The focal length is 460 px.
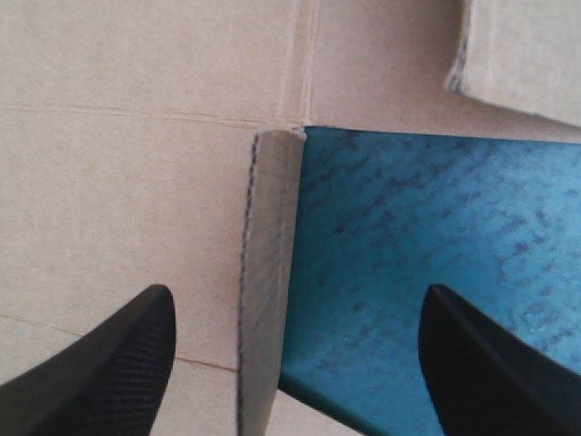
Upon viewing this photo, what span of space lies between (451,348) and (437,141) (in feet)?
0.271

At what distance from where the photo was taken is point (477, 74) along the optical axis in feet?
0.262

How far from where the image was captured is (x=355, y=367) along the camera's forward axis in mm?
175

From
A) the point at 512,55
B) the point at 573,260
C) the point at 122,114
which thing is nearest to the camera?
the point at 512,55

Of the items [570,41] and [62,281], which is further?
[62,281]

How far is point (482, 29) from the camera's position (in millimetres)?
80

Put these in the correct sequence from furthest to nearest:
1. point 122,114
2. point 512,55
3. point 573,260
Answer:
point 122,114, point 573,260, point 512,55

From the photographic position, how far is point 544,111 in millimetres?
97

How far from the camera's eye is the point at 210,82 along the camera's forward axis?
183 millimetres

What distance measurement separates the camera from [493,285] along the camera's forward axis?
15.9 cm

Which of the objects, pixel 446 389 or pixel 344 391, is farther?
pixel 344 391

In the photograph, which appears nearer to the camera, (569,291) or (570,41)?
(570,41)

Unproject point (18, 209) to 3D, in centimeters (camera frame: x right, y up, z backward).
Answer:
(-12.5, 0.4, -21.2)

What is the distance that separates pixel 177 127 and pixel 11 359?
0.137 metres

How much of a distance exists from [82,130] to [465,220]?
16.2 centimetres

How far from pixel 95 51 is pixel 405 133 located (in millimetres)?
136

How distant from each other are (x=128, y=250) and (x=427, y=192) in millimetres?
125

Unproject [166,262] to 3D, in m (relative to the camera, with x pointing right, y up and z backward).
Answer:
(-0.052, -0.019, -0.193)

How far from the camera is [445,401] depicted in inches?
4.20

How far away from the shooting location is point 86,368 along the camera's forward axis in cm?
8.1

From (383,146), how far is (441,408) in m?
0.091

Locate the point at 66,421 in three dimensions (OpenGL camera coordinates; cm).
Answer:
(-3.3, -3.0, -6.9)

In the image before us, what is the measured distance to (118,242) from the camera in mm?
199
